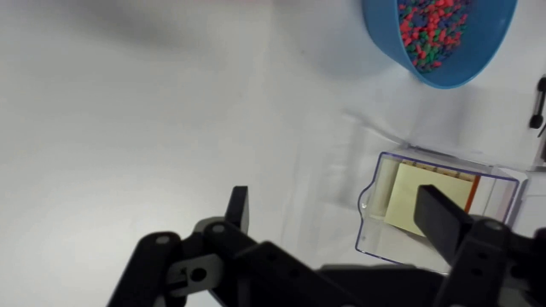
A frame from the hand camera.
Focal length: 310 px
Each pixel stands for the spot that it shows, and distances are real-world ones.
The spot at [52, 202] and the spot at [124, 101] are 3.4 in apart.
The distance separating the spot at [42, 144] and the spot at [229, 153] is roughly 5.2 in.
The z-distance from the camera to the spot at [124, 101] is 8.9 in.
